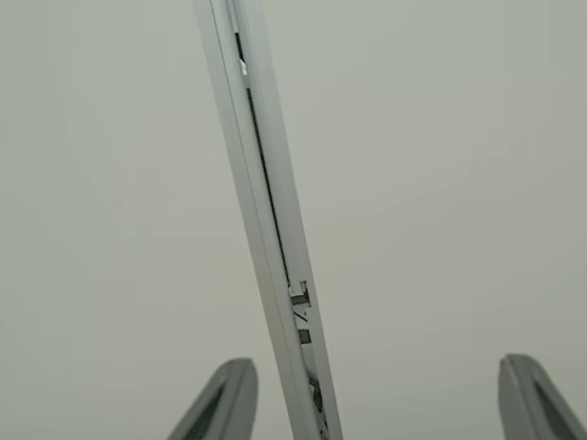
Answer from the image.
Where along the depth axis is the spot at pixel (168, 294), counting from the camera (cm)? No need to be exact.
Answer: 77cm
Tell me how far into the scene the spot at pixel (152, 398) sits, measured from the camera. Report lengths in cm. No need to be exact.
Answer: 79cm
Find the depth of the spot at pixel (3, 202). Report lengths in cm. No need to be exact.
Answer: 79cm
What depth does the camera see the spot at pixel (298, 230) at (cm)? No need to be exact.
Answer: 76cm
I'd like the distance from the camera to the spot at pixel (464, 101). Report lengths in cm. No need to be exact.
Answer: 71cm
